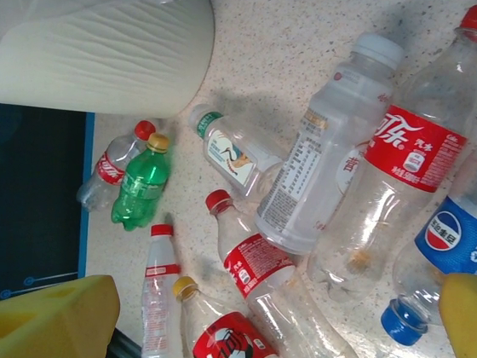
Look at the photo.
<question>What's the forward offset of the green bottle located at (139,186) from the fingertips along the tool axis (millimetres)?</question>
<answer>363 mm.</answer>
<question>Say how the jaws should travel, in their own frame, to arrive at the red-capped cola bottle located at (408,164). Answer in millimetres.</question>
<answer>93 mm right, 29 mm down, 142 mm forward.</answer>
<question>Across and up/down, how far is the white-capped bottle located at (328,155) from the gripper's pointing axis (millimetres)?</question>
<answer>43 mm right, 40 mm down.</answer>
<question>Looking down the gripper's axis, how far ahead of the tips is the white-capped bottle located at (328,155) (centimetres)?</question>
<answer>18.3 cm.</answer>
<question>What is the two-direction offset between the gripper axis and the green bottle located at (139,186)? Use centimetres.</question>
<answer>20.2 cm left, 17.1 cm down.</answer>
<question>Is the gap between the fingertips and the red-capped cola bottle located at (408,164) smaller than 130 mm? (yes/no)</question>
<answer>No.</answer>
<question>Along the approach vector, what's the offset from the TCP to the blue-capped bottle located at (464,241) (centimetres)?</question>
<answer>9.8 cm.</answer>
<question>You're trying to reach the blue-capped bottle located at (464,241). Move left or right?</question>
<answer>Right.</answer>
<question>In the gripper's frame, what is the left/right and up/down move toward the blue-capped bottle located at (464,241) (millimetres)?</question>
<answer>118 mm right, 61 mm down.</answer>
